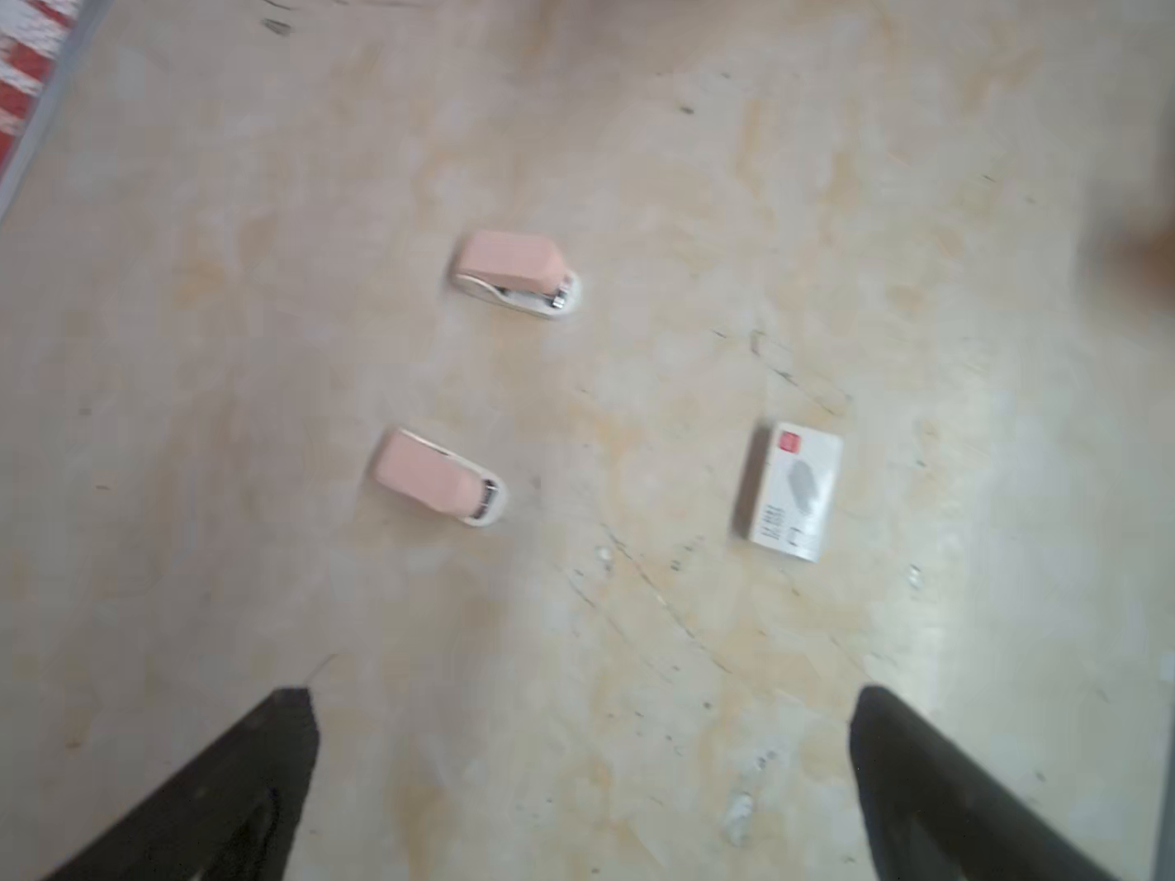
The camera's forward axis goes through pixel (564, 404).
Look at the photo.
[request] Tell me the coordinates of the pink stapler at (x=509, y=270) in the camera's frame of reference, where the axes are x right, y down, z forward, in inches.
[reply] -1.4, -2.5, 11.4
